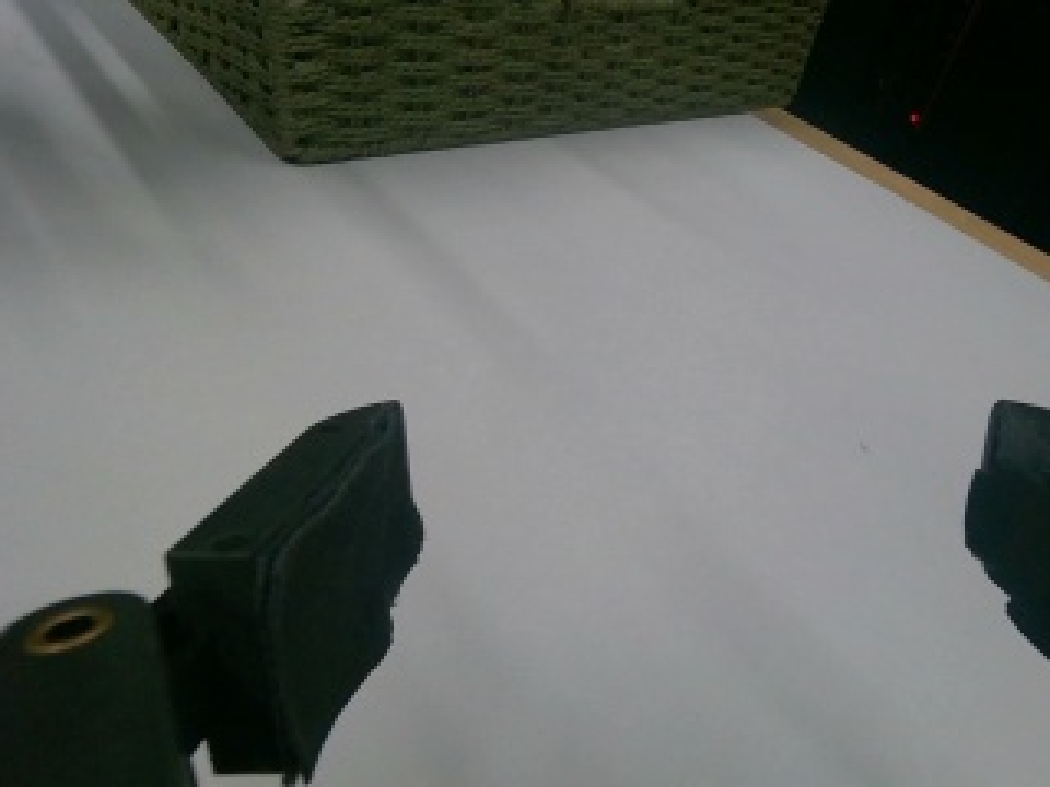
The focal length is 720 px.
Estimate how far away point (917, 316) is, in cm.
33.0
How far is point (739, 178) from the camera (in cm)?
40.9
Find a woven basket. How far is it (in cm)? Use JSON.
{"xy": [356, 77], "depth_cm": 31.4}
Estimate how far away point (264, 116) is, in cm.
31.8
